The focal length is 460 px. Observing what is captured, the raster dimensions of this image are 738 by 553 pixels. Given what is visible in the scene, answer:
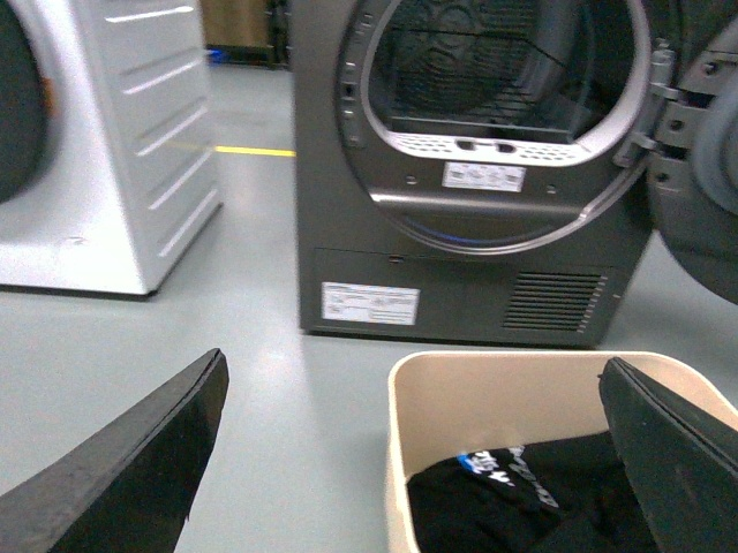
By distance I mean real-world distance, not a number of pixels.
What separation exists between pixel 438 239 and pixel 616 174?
297 millimetres

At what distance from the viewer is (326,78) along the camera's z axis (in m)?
0.659

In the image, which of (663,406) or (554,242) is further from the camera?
(554,242)

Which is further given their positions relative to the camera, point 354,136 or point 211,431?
point 354,136

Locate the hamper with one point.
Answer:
(394, 462)

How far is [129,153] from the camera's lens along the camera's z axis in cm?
86.3

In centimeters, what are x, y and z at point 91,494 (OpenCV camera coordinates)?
(-3.7, 2.8, 6.0)

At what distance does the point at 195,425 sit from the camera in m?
0.084

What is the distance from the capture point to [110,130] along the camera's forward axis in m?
0.804

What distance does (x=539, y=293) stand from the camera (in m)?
0.836

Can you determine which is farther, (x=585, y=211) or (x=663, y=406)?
(x=585, y=211)

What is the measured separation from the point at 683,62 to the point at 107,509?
81.3 centimetres

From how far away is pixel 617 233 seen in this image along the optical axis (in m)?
0.775

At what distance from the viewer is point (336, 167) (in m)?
0.725

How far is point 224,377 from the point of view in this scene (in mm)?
100

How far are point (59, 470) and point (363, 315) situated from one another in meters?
0.805

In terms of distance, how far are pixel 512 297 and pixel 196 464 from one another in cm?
81.0

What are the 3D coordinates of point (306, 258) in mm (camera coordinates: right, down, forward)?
(-109, -43, 806)
